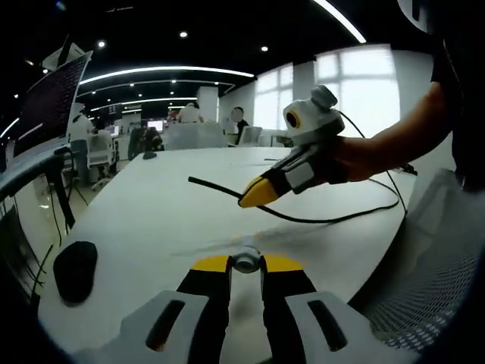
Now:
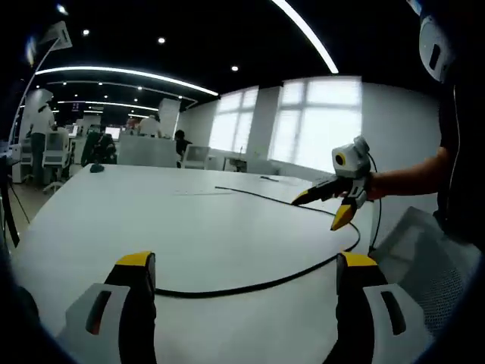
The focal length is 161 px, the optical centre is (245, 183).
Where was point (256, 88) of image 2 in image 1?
[290, 65]
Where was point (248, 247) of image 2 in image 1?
[296, 202]
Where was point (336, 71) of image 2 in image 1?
[364, 41]
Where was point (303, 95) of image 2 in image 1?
[338, 68]
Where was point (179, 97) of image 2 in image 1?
[216, 83]
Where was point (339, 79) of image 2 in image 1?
[368, 48]
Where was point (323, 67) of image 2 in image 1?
[350, 38]
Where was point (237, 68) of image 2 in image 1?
[267, 48]
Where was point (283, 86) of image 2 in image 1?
[316, 61]
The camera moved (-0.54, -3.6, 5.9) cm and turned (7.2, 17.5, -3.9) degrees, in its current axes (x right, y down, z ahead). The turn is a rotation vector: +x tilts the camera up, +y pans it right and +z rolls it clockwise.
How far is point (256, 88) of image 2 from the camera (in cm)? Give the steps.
Same point in image 1: (290, 65)
Lens distortion: too large to triangulate
Estimated depth ≈ 354.2 cm
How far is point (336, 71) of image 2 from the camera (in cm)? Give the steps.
Same point in image 1: (364, 41)
Lens distortion: too large to triangulate
Estimated depth ≈ 185.5 cm
